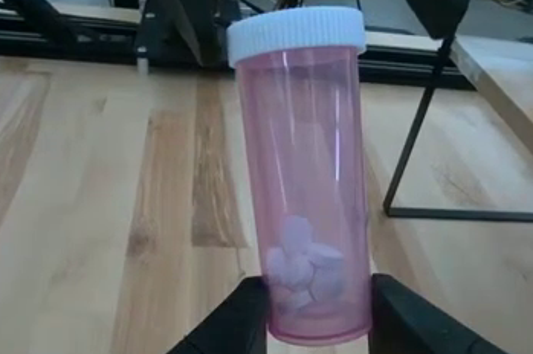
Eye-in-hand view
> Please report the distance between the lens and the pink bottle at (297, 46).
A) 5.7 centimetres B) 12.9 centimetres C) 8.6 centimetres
C)
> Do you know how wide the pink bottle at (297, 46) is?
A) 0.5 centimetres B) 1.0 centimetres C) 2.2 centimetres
C)
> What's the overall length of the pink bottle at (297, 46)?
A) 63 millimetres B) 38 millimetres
A)
